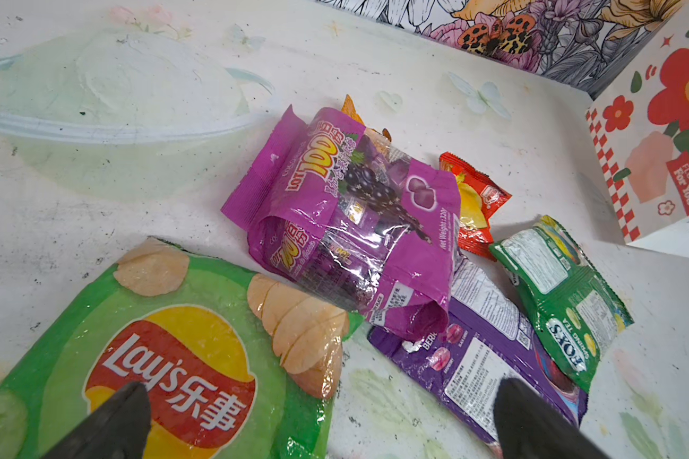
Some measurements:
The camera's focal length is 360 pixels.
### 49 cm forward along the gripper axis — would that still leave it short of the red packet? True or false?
false

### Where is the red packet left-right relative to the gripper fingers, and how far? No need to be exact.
17 cm to the right

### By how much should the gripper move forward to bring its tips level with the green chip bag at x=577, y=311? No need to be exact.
19 cm

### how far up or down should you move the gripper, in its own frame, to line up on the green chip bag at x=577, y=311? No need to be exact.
15 cm down

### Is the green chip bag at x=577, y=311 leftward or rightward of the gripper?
right

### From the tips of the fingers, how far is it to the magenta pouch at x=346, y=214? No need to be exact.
15 cm

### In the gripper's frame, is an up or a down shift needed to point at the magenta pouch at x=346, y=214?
down

